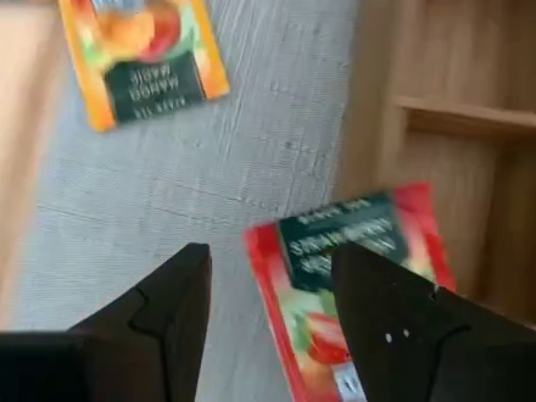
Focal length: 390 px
Input: If I exchange the positions of the orange mango sachet at [140, 43] and the red square strawberry tea sachet at [302, 310], which way does the orange mango sachet at [140, 43] travel in this photo, left or right?
Output: right
Input: Which direction word would mislead someone about where the orange mango sachet at [140, 43] is relative to the red square strawberry tea sachet at [302, 310], right or left?
Output: right
